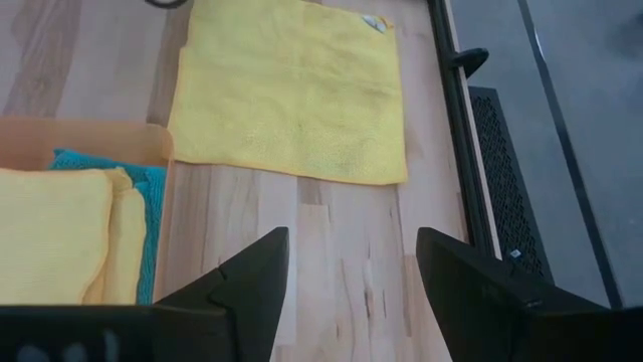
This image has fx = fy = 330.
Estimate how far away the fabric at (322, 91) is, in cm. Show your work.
Real size ≈ 29.9 cm
Opposite edges: (178, 73), (401, 101)
Size in the image = √((401 − 178)² + (101 − 73)²) = 225 px
Distance = focal length × real size / size in the image = 330 × 29.9 / 225 = 43.9 cm
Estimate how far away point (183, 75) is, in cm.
39.8
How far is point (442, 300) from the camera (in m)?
0.089
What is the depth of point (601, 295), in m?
1.484
